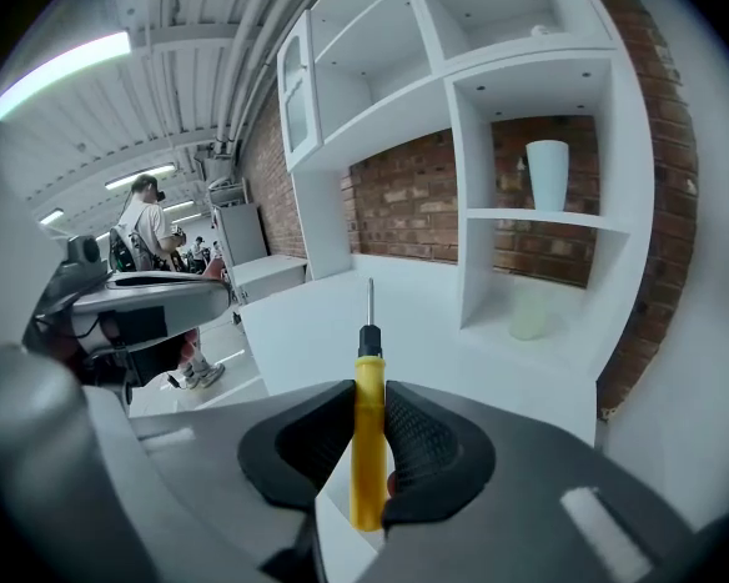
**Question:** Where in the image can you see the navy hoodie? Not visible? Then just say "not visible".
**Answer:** not visible

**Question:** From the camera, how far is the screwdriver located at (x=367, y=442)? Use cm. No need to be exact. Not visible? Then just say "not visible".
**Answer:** 9 cm

